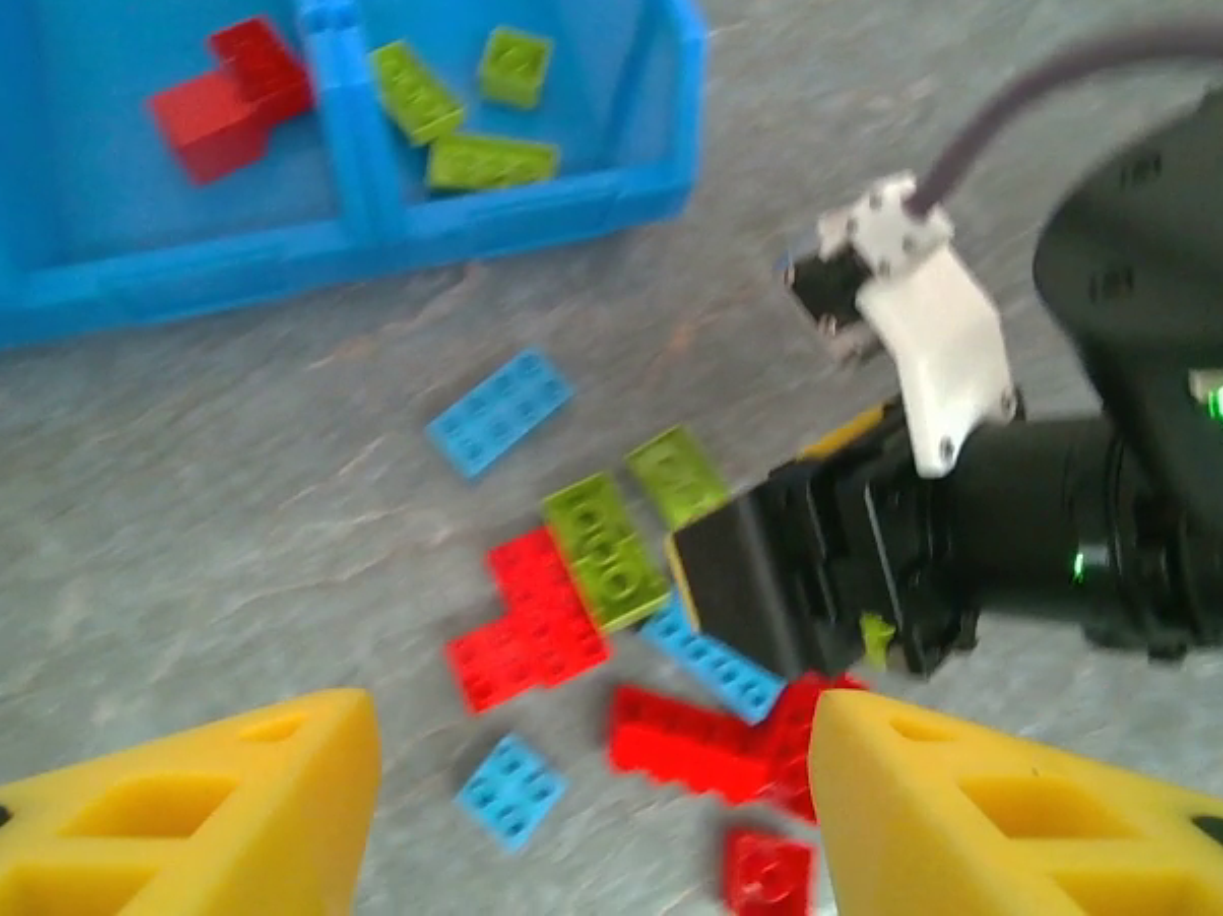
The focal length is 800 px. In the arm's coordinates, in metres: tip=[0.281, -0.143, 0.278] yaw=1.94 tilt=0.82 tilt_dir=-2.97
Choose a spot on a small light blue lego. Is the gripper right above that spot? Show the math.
Small light blue lego: pixel (515, 789)
Where the gripper would land: (474, 724)
Gap right in the picture ~ 0.015 m
Gap up in the picture ~ -0.024 m
Picture right, in the arm's axes = (cos(yaw), sin(yaw)) = (cos(1.94), sin(1.94)) = (-0.361, 0.933)
Picture up, in the arm's axes = (-sin(yaw), cos(yaw)) = (-0.933, -0.361)
Move = gap right * picture right + gap up * picture up = 0.015 * (-0.361, 0.933) + (-0.024) * (-0.933, -0.361) = (0.017, 0.023) m
Goal = tip + move = (0.281, -0.143) + (0.017, 0.023) = (0.298, -0.120) m
Length of the move = sqrt(0.017**2 + 0.023**2) = 0.029 m
Lined up (within 0.02 m)? 0.029 >= 0.02, so no
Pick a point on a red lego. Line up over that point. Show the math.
Red lego: pixel (766, 866)
Where the gripper would land: (474, 724)
Gap right in the picture ~ 0.118 m
Gap up in the picture ~ -0.054 m
Picture right, in the arm's axes = (cos(yaw), sin(yaw)) = (cos(1.94), sin(1.94)) = (-0.361, 0.933)
Picture up, in the arm's axes = (-sin(yaw), cos(yaw)) = (-0.933, -0.361)
Move = gap right * picture right + gap up * picture up = 0.118 * (-0.361, 0.933) + (-0.054) * (-0.933, -0.361) = (0.008, 0.130) m
Goal = tip + move = (0.281, -0.143) + (0.008, 0.130) = (0.289, -0.013) m
Length of the move = sqrt(0.008**2 + 0.130**2) = 0.130 m
Lined up already (within 0.02 m)? 0.130 >= 0.02, so no
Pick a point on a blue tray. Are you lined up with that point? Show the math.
Blue tray: pixel (80, 230)
Where the gripper would land: (474, 724)
Gap right in the picture ~ -0.200 m
Gap up in the picture ~ 0.224 m
Picture right, in the arm's axes = (cos(yaw), sin(yaw)) = (cos(1.94), sin(1.94)) = (-0.361, 0.933)
Picture up, in the arm's axes = (-sin(yaw), cos(yaw)) = (-0.933, -0.361)
Move = gap right * picture right + gap up * picture up = -0.200 * (-0.361, 0.933) + 0.224 * (-0.933, -0.361) = (-0.137, -0.267) m
Goal = tip + move = (0.281, -0.143) + (-0.137, -0.267) = (0.144, -0.410) m
Length of the move = sqrt((-0.137)**2 + (-0.267)**2) = 0.300 m
Lined up (within 0.02 m)? 0.300 >= 0.02, so no
